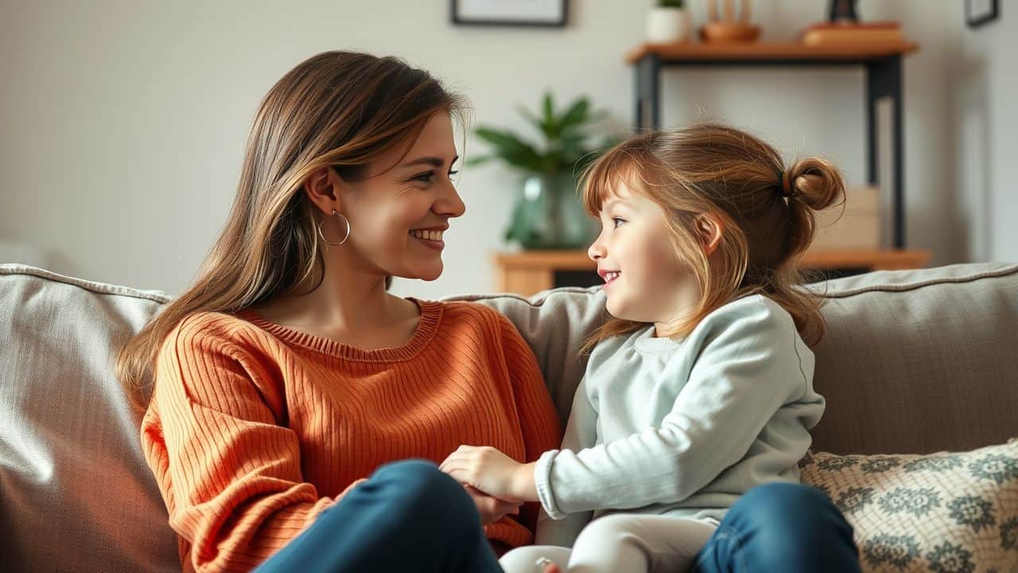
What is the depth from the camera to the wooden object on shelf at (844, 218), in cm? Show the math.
Edge pixels: (816, 218), (880, 218)
Physical size across the line of sight ≈ 21.9 cm
Size in pixels = 880 - 816 = 64 px
Focal length ≈ 1030 px
Depth = focal length · physical size / size in pixels = 1030 · 21.9 / 64 = 352.5 cm
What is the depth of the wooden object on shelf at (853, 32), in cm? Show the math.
Edge pixels: (803, 33), (904, 33)
Physical size across the line of sight ≈ 34.5 cm
Size in pixels = 904 - 803 = 101 px
Depth = focal length · physical size / size in pixels = 1030 · 34.5 / 101 = 351.8 cm
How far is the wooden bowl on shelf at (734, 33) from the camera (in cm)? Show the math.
Edge pixels: (700, 32), (760, 31)
Physical size across the line of sight ≈ 20.8 cm
Size in pixels = √((760 - 700)² + (32 - 31)²) = 60 px
Depth = focal length · physical size / size in pixels = 1030 · 20.8 / 60 = 357.1 cm
